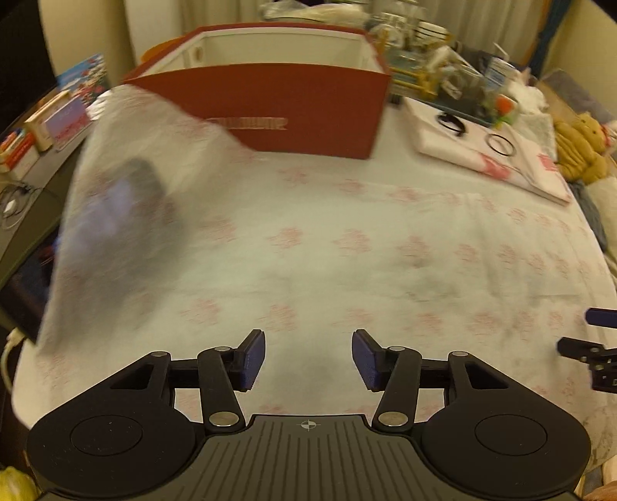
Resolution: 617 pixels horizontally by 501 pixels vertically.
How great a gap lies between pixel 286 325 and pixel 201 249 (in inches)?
3.69

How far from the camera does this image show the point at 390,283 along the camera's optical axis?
219mm

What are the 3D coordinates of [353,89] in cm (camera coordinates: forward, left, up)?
(22.5, -4.2, 16.3)

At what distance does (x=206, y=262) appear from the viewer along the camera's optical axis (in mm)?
217

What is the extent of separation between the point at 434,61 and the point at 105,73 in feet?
5.51

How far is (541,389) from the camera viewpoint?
0.17 metres

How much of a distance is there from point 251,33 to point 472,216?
427 mm

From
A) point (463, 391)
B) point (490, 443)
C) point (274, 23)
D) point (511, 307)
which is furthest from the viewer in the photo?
point (274, 23)

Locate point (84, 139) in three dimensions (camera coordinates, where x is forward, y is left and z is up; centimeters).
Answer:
(93.4, 103.7, 59.5)

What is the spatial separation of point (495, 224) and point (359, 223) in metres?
0.16

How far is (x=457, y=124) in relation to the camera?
1.140ft

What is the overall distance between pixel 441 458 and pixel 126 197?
21.9cm

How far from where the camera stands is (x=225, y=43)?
35.9 cm

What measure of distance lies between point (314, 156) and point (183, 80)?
0.526 ft

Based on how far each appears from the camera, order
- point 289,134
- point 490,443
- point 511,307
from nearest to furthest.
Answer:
point 490,443 → point 511,307 → point 289,134

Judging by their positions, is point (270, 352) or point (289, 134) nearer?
point (270, 352)

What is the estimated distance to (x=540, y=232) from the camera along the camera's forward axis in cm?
27.1

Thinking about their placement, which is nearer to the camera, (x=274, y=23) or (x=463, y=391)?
(x=463, y=391)

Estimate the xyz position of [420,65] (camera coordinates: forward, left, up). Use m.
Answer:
(0.391, -0.199, 0.360)

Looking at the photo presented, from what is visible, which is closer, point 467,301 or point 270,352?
point 270,352

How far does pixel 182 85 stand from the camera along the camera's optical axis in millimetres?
217

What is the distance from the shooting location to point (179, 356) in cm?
17.7

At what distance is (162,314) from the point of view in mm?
191
